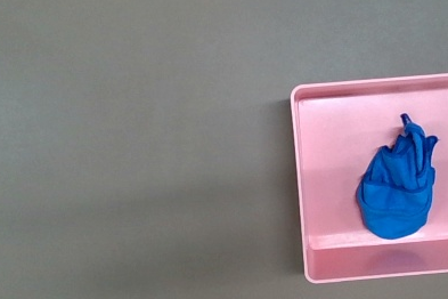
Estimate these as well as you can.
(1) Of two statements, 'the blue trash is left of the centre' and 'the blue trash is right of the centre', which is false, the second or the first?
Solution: the first
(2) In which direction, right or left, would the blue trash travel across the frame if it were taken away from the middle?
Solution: right
